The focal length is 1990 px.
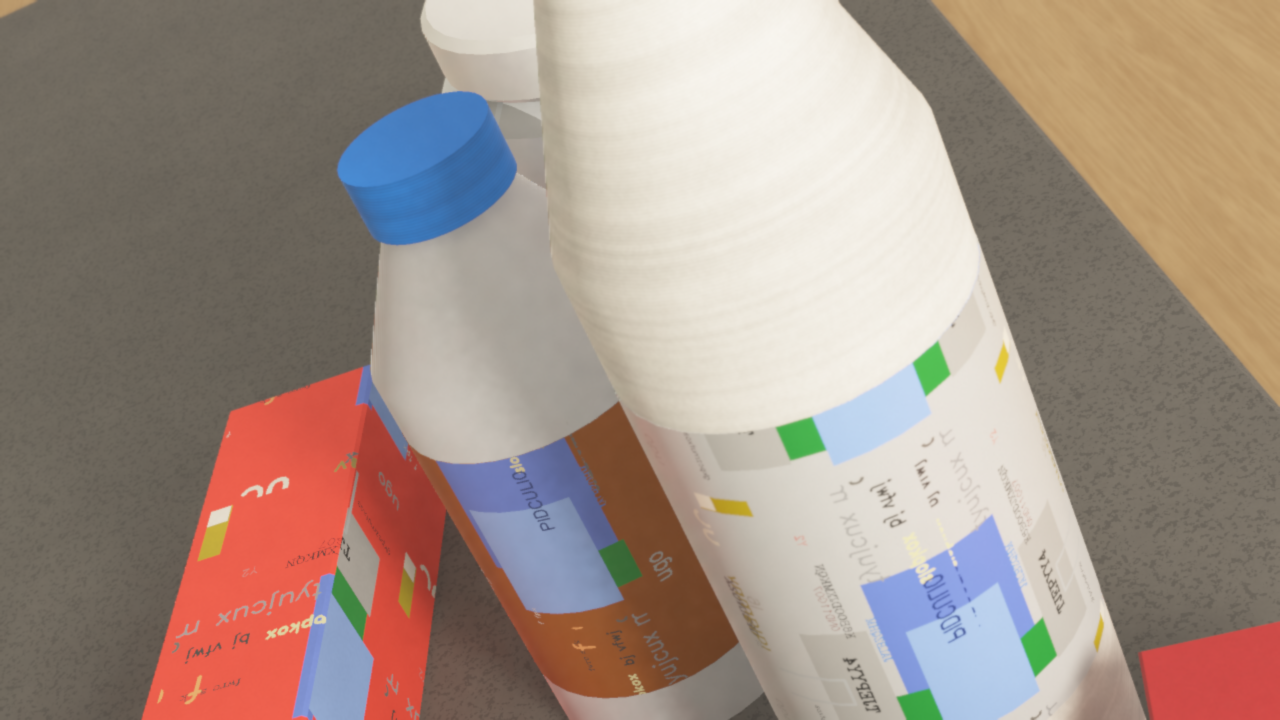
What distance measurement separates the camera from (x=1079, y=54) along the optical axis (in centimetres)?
186.2

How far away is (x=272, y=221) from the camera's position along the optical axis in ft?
2.244

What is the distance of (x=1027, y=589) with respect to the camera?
309 millimetres

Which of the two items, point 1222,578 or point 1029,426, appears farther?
point 1222,578

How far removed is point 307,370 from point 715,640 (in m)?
0.231

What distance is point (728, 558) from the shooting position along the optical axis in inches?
12.06

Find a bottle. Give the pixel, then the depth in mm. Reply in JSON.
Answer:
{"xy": [530, 426], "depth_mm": 362}

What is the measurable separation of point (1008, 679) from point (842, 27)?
0.355 ft

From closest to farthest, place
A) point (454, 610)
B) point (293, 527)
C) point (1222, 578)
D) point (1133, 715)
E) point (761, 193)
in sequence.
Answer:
1. point (761, 193)
2. point (1133, 715)
3. point (1222, 578)
4. point (293, 527)
5. point (454, 610)

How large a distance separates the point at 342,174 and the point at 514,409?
53 millimetres

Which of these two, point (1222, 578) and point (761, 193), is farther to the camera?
point (1222, 578)

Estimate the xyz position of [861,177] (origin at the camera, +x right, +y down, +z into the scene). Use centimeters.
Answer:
(3.0, -2.5, 26.9)

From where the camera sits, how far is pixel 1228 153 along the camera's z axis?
5.390 feet

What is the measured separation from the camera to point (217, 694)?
1.328 ft

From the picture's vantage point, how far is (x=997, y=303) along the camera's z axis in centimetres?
30.1

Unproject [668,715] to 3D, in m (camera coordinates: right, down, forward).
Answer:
(0.006, 0.072, 0.404)

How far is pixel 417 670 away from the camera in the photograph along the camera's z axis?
45.2 centimetres

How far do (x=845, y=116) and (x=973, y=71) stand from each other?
323 millimetres
